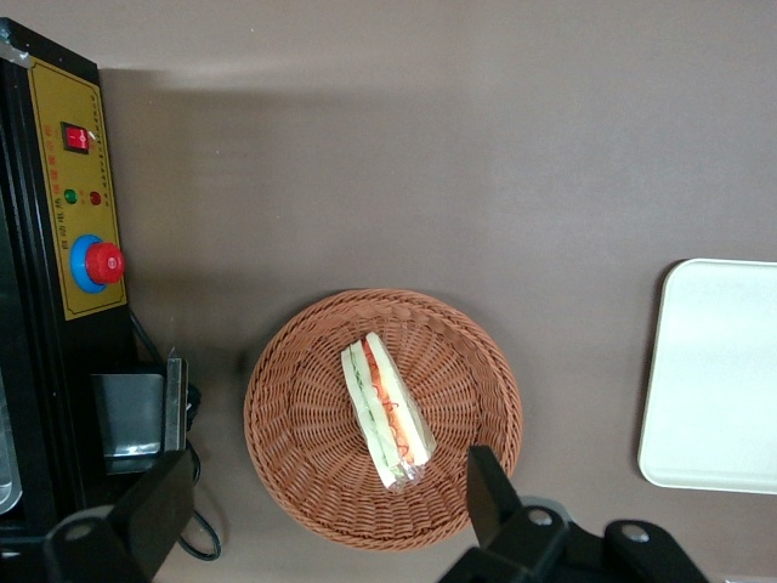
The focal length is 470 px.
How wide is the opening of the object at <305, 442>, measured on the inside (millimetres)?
270

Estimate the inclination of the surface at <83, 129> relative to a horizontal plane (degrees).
85

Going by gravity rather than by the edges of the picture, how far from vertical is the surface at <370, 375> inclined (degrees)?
42

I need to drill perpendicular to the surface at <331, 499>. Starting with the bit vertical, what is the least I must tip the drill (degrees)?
48

